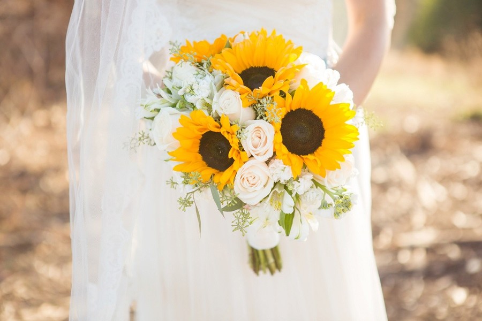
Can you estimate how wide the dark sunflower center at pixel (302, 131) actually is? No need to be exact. roughly 6cm
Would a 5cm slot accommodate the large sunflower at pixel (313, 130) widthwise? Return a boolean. false
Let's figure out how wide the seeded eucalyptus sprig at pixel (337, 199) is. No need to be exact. roughly 4cm
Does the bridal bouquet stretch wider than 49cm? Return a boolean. false
